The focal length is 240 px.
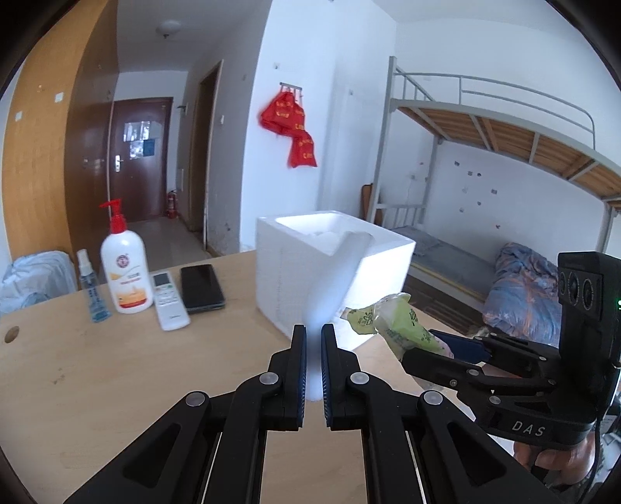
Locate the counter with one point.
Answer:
[97, 372]

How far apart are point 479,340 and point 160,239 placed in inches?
124.56

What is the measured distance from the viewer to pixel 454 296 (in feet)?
4.072

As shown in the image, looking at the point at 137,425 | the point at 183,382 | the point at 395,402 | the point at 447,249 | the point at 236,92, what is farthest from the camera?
the point at 447,249

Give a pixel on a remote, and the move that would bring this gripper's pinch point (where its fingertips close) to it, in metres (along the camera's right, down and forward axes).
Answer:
(168, 300), offset (-0.248, 0.018, 0.228)

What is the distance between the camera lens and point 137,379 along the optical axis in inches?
8.92

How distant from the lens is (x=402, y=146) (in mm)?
2170

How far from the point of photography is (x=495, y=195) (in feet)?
5.275

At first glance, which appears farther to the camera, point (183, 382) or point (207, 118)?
point (207, 118)

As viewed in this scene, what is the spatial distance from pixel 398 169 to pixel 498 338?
8.308 ft

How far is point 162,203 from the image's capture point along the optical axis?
3.286 metres

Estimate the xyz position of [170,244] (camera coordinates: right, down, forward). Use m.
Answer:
(-1.662, -0.307, 2.458)

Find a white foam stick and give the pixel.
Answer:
(333, 279)

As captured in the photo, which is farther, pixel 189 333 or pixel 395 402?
pixel 189 333

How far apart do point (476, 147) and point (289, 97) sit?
1.700 meters

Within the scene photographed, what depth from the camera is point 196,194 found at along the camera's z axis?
8.543 ft

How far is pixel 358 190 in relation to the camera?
2377mm

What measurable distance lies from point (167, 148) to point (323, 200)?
286.8 cm

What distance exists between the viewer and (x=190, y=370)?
0.268m

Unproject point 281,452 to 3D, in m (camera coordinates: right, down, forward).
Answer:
(-0.031, 0.187, 0.191)
